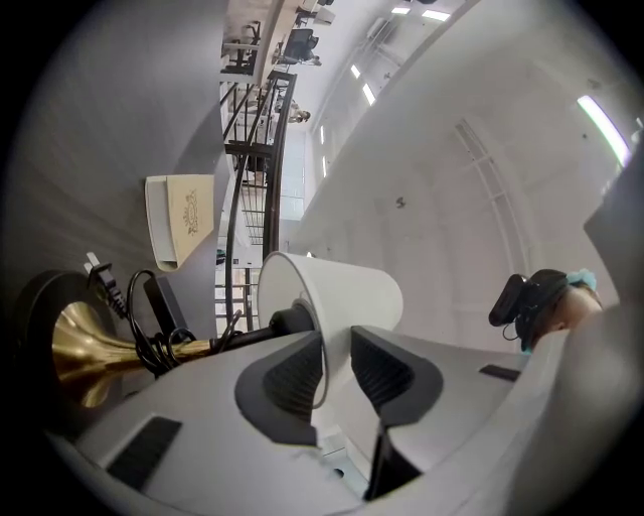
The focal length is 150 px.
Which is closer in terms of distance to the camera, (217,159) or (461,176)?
(217,159)

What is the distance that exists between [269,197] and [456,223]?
8.050ft

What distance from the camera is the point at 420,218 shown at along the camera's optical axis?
2.435m

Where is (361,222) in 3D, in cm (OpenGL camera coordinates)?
(84.5, 85.2, -395.1)

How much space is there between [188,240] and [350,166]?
116.31 inches

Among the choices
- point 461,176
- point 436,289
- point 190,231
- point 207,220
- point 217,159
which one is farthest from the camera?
point 436,289

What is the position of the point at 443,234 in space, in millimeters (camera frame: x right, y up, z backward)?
(1774, 309, -2048)

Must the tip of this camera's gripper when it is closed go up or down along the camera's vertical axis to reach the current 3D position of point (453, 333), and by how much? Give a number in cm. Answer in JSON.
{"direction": "down", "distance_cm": 115.0}

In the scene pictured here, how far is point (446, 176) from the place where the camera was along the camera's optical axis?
74.73 inches

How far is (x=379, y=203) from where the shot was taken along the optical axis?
332.5 centimetres

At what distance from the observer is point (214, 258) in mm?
485

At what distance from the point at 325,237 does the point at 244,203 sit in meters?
2.890

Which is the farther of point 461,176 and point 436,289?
point 436,289

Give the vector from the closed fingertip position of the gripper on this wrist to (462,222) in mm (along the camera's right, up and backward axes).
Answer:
(1897, 512, -1642)

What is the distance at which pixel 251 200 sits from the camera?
3518 mm

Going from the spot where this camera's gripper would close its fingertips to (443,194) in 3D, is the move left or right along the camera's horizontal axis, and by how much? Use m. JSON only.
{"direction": "right", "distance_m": 1.791}

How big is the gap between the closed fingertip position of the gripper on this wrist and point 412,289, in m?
2.981

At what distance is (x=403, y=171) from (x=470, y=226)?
162.9 centimetres

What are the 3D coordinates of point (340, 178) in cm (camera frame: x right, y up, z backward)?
(21.6, 155.2, -293.1)

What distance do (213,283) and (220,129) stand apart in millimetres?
552

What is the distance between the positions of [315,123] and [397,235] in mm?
5959

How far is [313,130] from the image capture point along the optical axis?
5497 millimetres

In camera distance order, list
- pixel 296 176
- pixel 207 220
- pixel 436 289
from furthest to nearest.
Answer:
pixel 296 176 > pixel 436 289 > pixel 207 220

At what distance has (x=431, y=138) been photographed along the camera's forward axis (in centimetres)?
180.4

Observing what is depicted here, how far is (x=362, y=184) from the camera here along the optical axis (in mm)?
3052

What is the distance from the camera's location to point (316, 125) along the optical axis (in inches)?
209.29
